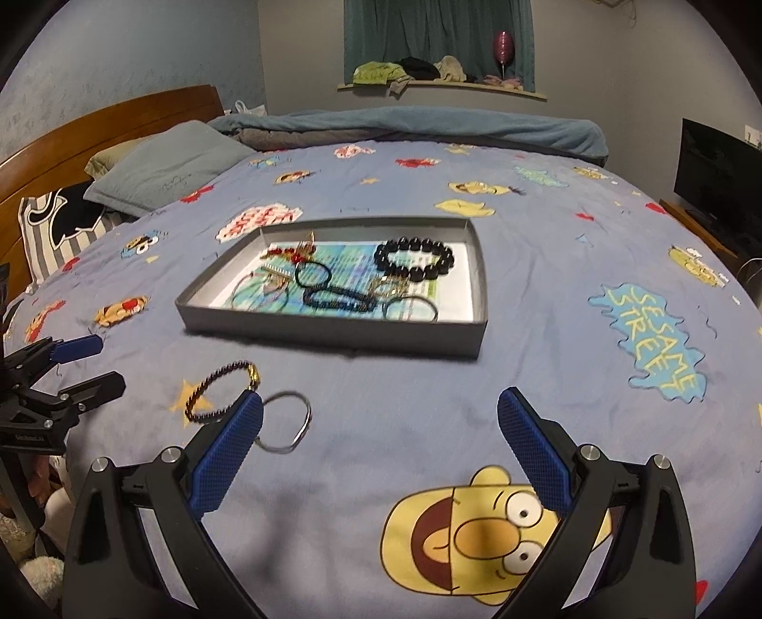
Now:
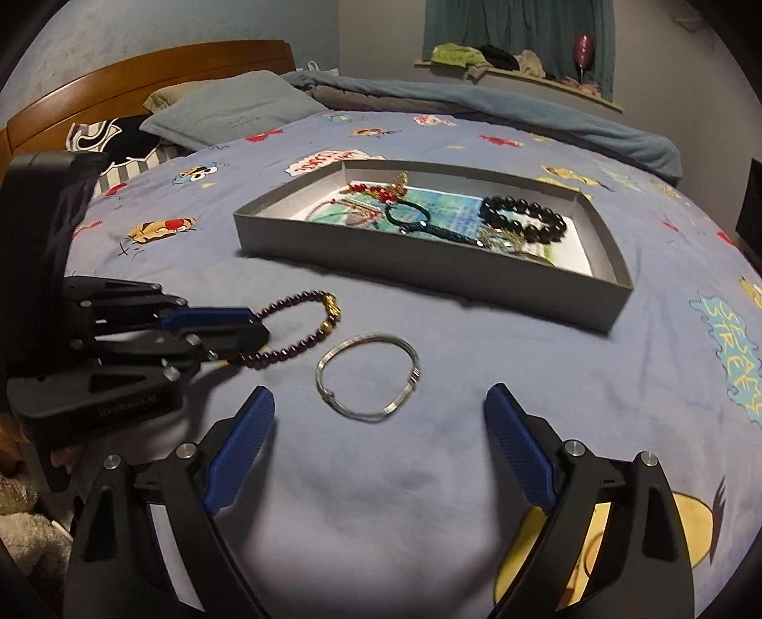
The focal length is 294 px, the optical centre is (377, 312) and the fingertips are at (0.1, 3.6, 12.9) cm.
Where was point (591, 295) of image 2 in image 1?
[453, 334]
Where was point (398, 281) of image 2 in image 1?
[302, 343]
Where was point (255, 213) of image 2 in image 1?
[191, 297]
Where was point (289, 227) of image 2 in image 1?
[217, 313]
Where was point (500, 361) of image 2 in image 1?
[372, 401]
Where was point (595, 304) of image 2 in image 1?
[458, 339]
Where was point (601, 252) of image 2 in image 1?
[478, 282]
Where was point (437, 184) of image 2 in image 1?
[342, 236]
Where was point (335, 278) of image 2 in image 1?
[256, 347]
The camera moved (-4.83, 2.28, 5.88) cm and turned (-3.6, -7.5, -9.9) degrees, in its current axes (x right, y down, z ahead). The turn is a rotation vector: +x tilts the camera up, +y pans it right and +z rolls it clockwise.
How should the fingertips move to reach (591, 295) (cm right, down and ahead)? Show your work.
Match in image 1: (453, 334)
Lens distortion: too large to triangulate
Estimated depth ≈ 13.1 cm
Right of the camera ≈ 11.9 cm
Down from the camera ≈ -0.9 cm
Offset = (right, down, depth) - fingertips = (11.9, -0.9, 13.1) - (0.1, 3.6, 12.9) = (11.8, -4.5, 0.2) cm
Between the fingers? no
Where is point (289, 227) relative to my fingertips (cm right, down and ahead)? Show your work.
Match in image 1: (217, 313)
Lens distortion: significant, but it mostly cancels in the depth
Corrected for the turn = (217, 313) rotated by (3.6, 7.5, 9.9) degrees = (267, 272)
Disparity in y = 272 - 227 = 45 px
Pixels from centre = 272 - 312 = -40 px
Depth = (focal length · move down - pixels from centre · move ahead) / disparity = (294 · 2.28 - (-40) · 5.88) / 45 = (670.32 - (-235.2)) / 45 = 905.52 / 45 = 20.1 cm
Right of the camera ≈ -6.4 cm
Down from the camera ≈ -6.2 cm
Offset = (right, down, depth) - fingertips = (-6.4, -6.2, 20.1) - (0.1, 3.6, 12.9) = (-6.5, -9.8, 7.2) cm
Between the fingers? no
